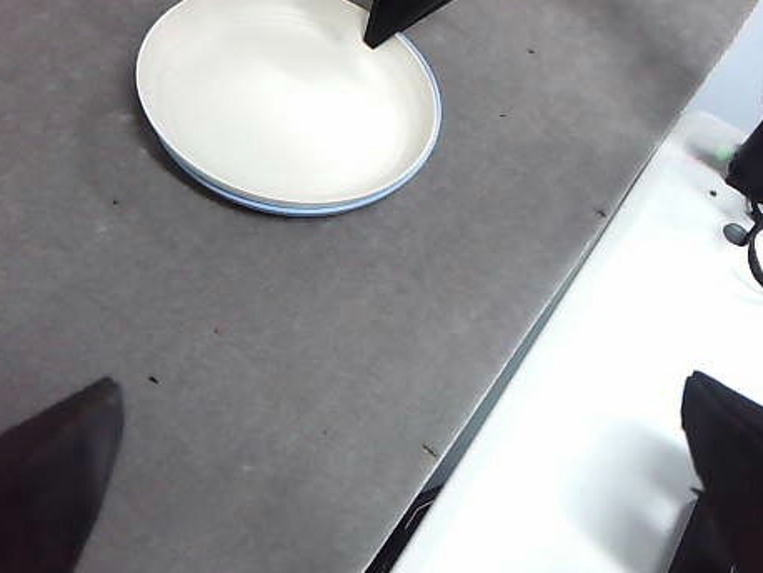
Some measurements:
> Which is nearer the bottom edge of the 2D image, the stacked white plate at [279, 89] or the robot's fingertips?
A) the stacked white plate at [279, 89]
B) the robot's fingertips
B
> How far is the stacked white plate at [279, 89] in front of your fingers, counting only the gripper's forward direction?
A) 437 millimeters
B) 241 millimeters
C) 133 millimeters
A
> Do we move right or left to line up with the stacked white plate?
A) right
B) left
B
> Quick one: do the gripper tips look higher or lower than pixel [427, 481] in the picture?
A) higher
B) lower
A
